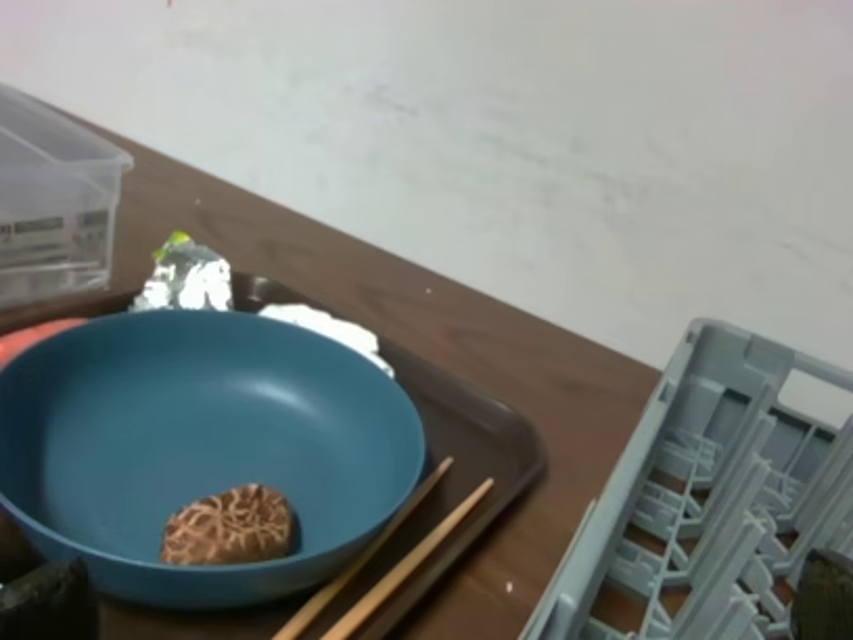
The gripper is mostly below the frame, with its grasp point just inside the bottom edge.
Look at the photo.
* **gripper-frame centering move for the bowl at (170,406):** Left by 16.0 centimeters; down by 11.0 centimeters.
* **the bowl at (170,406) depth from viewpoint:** 38.4 centimeters.
